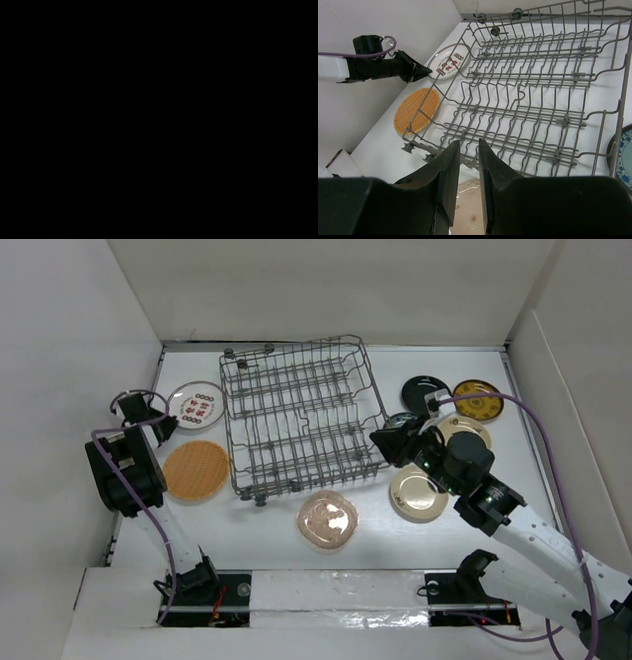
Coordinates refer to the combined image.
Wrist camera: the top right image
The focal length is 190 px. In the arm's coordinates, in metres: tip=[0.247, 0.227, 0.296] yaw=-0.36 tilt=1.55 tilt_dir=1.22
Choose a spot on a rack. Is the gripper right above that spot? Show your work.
Rack: pixel (539, 98)
Going straight down, the gripper lands at: (537, 214)
Error right in the picture ≈ 0.056 m
Error up in the picture ≈ 0.251 m
Picture right, in the arm's axes = (cos(yaw), sin(yaw)) = (cos(-0.36), sin(-0.36)) = (0.936, -0.352)
Picture up, in the arm's axes = (-sin(yaw), cos(yaw)) = (0.352, 0.936)
Move = error right * picture right + error up * picture up = 0.056 * (0.936, -0.352) + 0.251 * (0.352, 0.936) = (0.141, 0.215) m
Target = tip + move = (0.247, 0.227) + (0.141, 0.215) = (0.388, 0.442) m
Length of the move = sqrt(0.141^2 + 0.215^2) = 0.257 m
Lined up (within 0.02 m)? 0.257 >= 0.02, so no
